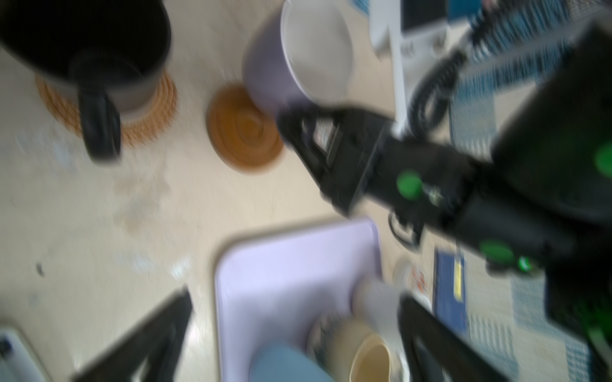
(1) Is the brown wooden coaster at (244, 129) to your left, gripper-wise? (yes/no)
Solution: Yes.
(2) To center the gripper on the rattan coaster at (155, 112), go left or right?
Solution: Left.
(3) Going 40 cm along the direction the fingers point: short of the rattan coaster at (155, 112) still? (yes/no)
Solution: No.
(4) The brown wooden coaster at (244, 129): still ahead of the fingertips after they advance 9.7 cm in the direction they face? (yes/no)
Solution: Yes.
